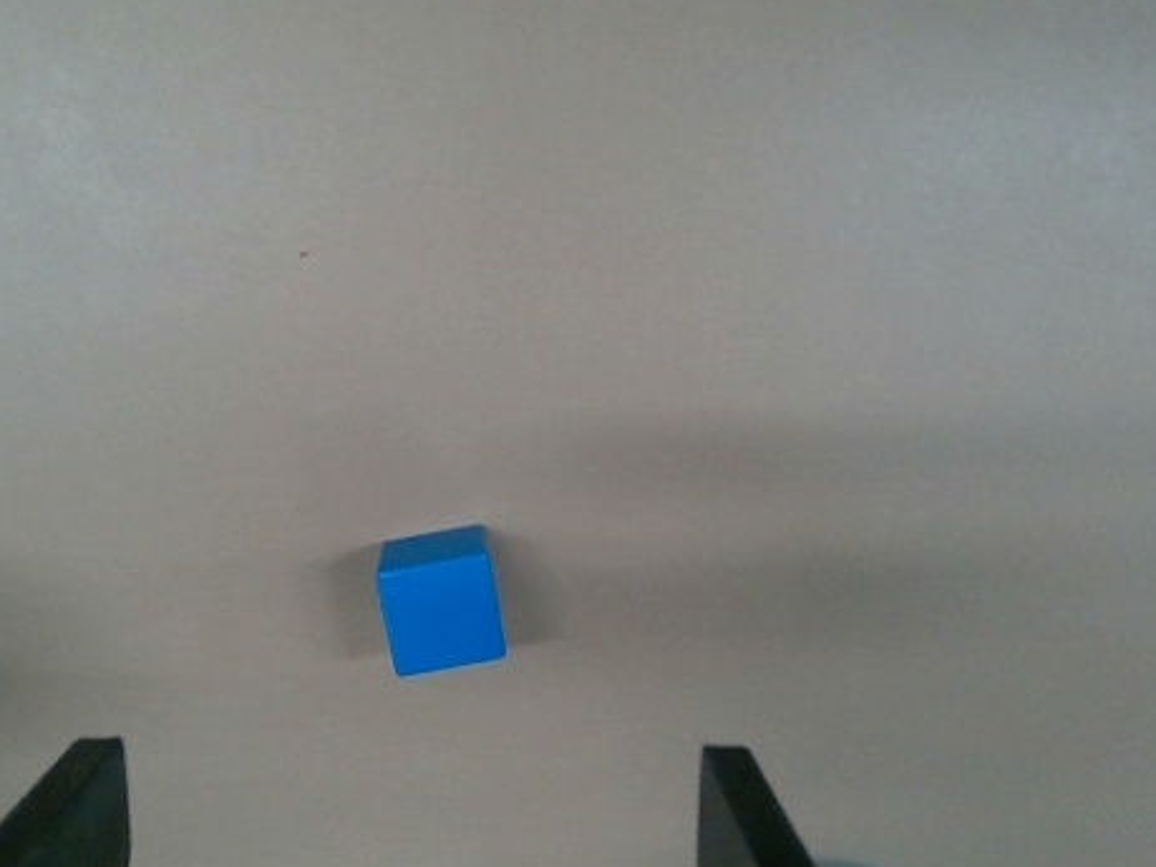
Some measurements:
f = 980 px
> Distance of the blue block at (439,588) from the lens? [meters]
The estimated depth of the blue block at (439,588) from the camera is 0.424 meters.
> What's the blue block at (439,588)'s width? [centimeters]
The blue block at (439,588) is approximately 4.8 centimeters in width.
